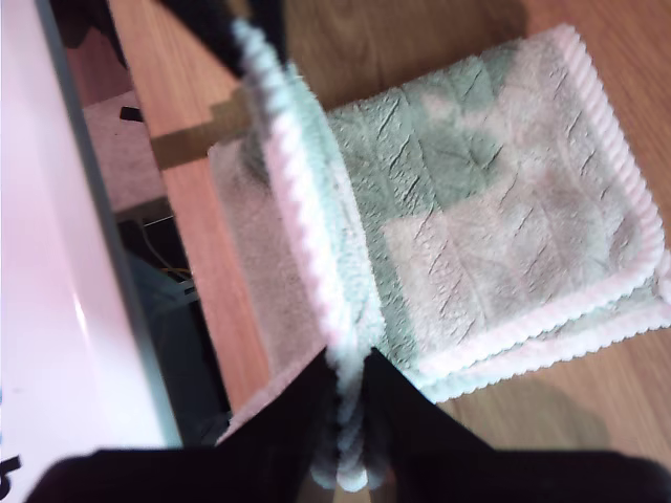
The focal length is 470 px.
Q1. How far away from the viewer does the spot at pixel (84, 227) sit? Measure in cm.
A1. 22.1

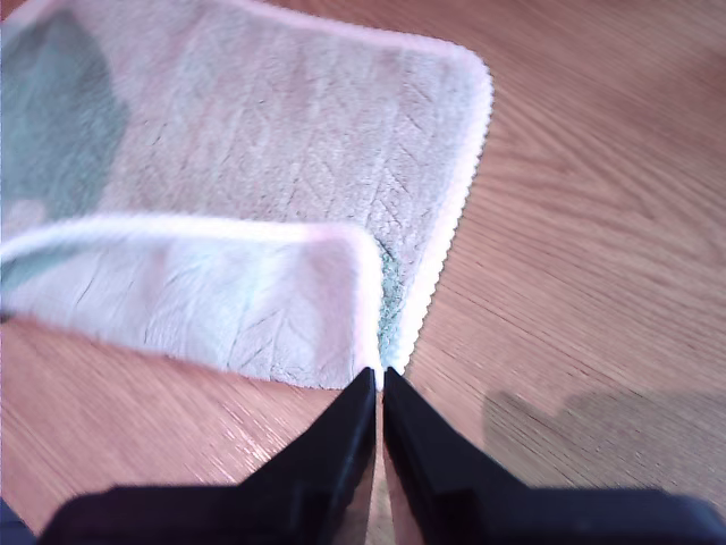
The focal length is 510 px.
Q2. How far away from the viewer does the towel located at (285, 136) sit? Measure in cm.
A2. 27.5

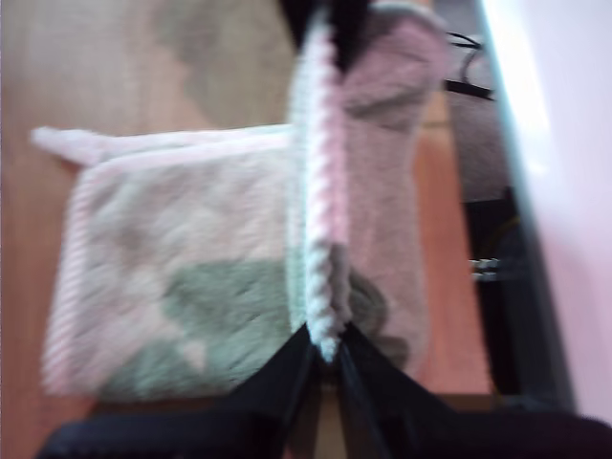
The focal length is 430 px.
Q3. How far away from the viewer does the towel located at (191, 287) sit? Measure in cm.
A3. 21.9

